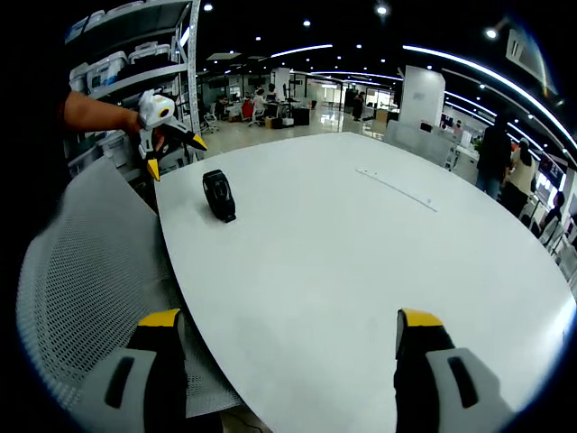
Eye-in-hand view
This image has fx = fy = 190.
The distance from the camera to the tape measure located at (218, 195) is 35 cm.
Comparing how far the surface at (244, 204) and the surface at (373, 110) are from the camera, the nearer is the surface at (244, 204).
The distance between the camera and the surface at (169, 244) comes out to 31 cm.
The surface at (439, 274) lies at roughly 26 cm from the camera.
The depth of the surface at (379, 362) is 17 cm.
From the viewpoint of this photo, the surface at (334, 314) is 22 cm away.
